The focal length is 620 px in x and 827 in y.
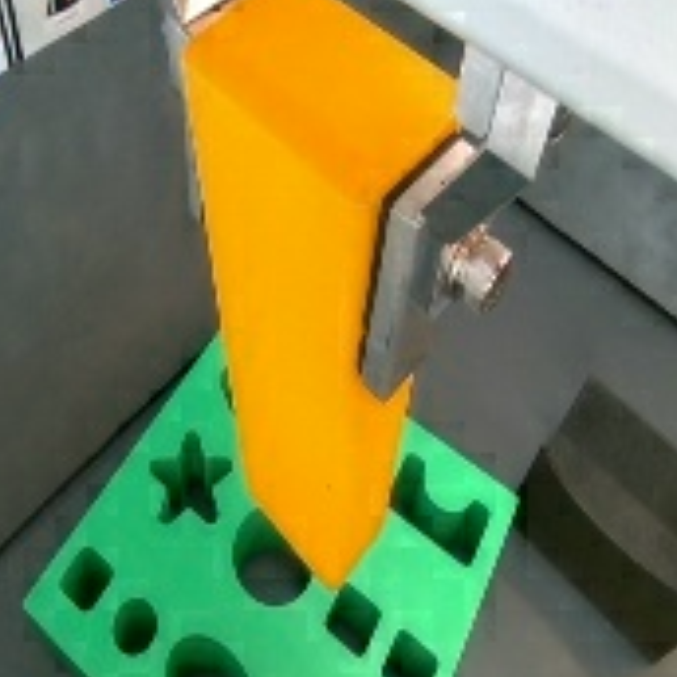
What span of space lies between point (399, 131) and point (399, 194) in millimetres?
10

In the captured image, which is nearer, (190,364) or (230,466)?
(230,466)

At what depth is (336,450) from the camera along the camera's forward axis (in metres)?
0.172

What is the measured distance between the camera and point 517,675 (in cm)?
41.6

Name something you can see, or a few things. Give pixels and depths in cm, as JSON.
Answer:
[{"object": "fixture", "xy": [627, 513], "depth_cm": 48.2}]

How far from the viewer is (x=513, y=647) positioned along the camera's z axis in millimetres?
425

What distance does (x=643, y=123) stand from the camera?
75 millimetres

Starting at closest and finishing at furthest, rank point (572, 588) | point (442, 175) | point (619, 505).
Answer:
point (442, 175), point (572, 588), point (619, 505)

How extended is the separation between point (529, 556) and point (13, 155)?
424mm

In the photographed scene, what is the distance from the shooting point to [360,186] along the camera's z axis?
0.380 feet

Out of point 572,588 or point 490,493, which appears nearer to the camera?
point 490,493

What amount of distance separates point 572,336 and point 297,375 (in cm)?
45.9

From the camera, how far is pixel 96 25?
1.424ft

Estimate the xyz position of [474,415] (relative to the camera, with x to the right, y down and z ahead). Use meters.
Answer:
(0.109, 0.048, 0.517)

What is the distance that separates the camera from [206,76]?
129 mm

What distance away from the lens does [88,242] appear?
445 millimetres

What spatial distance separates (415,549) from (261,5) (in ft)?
1.015

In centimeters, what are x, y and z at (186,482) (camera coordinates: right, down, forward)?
(-10.9, 7.7, 43.0)
